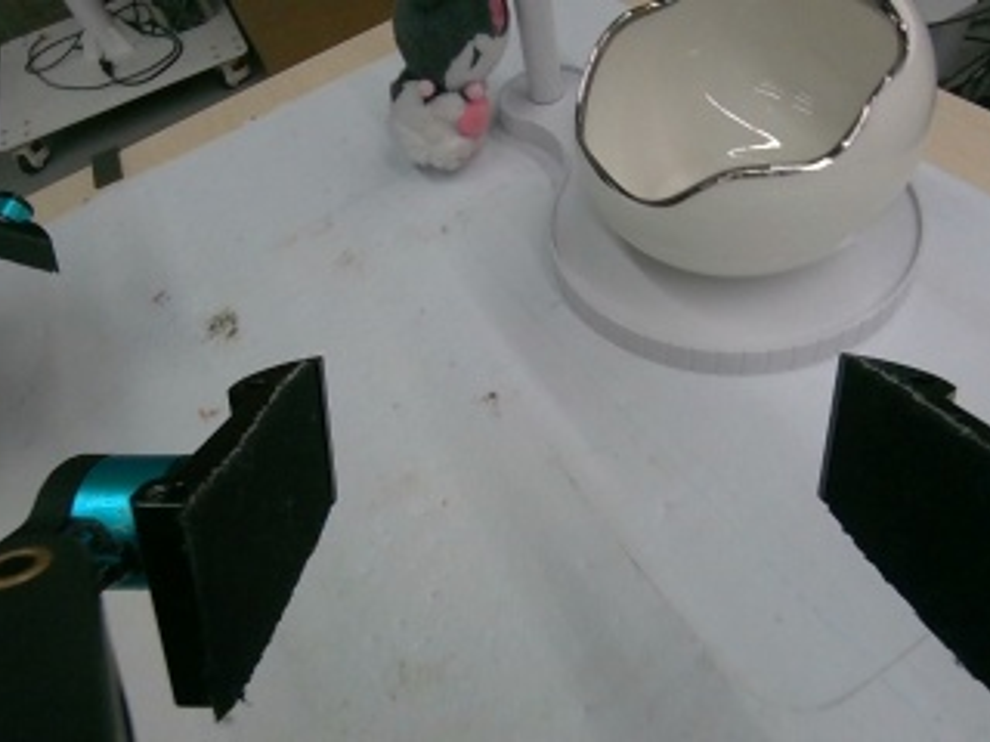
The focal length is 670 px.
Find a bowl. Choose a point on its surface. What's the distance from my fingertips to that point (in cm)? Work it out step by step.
Where the fingertips would meet: pixel (559, 422), depth ~ 11.2 cm
Bowl: pixel (740, 131), depth ~ 30.9 cm
Ahead = object depth - fingertip depth = 30.9 - 11.2 = 19.7 cm
Right of the fingertips ~ 10.0 cm
Down from the fingertips ~ -12.0 cm
Total distance = sqrt(ahead**2 + right**2 + down**2) = sqrt(19.7**2 + 10.0**2 + (-12.0)**2) = 25.1 cm
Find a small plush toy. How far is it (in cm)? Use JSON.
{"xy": [450, 69], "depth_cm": 33.5}
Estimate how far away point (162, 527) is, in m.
0.065
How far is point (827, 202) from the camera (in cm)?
22.4
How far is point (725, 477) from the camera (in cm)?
25.0
